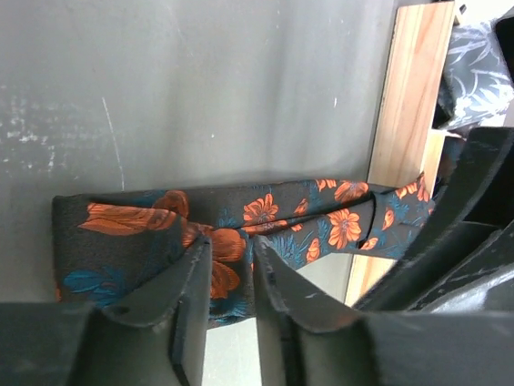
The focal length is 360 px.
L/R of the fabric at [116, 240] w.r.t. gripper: left
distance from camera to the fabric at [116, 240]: 5 inches
